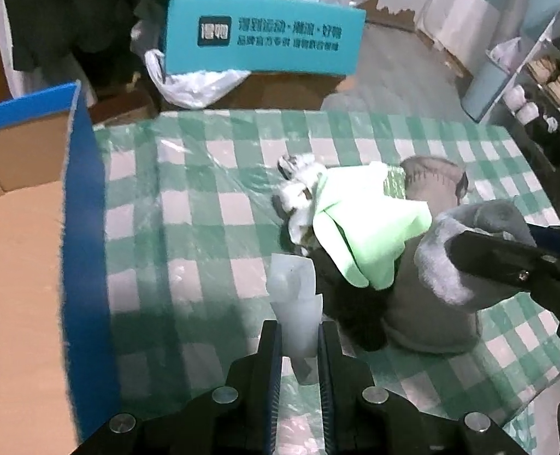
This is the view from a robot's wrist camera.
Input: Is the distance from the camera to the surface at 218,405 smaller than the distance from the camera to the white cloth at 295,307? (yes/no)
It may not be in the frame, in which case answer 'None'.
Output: Yes
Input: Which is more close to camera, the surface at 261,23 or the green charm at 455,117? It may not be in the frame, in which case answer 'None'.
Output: None
